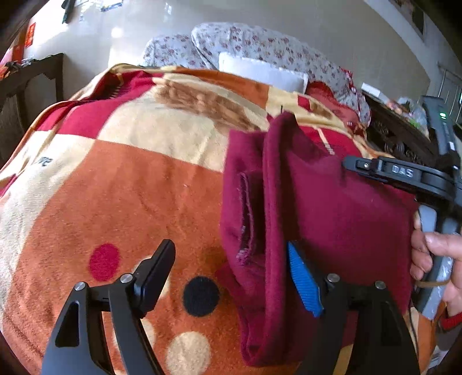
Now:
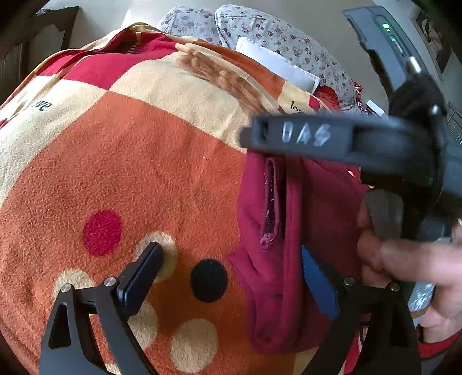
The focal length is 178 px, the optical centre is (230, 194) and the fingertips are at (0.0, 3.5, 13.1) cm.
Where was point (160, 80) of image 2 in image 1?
[137, 121]
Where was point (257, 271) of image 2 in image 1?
[240, 285]
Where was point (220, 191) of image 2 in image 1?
[204, 214]
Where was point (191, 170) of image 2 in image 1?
[175, 199]
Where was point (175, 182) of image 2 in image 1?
[161, 212]
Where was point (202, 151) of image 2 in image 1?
[183, 179]
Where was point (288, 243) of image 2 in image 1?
[268, 253]
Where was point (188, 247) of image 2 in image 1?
[179, 267]
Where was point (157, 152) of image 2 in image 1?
[143, 188]
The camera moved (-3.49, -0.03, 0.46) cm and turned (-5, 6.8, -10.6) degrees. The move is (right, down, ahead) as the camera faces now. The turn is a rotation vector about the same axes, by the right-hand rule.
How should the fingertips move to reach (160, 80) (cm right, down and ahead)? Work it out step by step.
Same point in image 1: (137, 121)
Lens distortion: large, but it mostly cancels out here
Corrected for the turn = (137, 121) rotated by (5, -6.8, 10.6) degrees = (122, 76)
Disparity in x = 122 - 160 = -38 px
Pixels from centre = 122 - 230 = -108 px
Depth = (focal length * move right - pixels from centre * move ahead) / disparity = (178 * (-3.49) - (-108) * 0.46) / (-38) = (-621.22 - (-49.68)) / (-38) = -571.54 / (-38) = 15.0 cm
Right of the camera: about -7.4 cm
Down from the camera: about -12.1 cm
From the fingertips = (right, down, depth) - fingertips = (-7.4, -12.1, 15.0) - (0.0, 3.5, 13.1) = (-7.4, -15.6, 1.9) cm
Would the fingertips close on that exact spot? no
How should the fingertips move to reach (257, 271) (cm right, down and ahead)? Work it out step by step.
Same point in image 1: (240, 285)
Lens distortion: small
Corrected for the turn = (240, 285) rotated by (5, -6.8, 10.6) degrees = (204, 265)
Disparity in x = 204 - 257 = -53 px
Pixels from centre = 204 - 230 = -26 px
Depth = (focal length * move right - pixels from centre * move ahead) / disparity = (178 * (-3.49) - (-26) * 0.46) / (-53) = (-621.22 - (-11.96)) / (-53) = -609.26 / (-53) = 11.5 cm
Right of the camera: about 1.9 cm
Down from the camera: about 5.4 cm
From the fingertips = (right, down, depth) - fingertips = (1.9, 5.4, 11.5) - (0.0, 3.5, 13.1) = (1.9, 1.9, -1.6) cm
Would the fingertips close on that exact spot? maybe
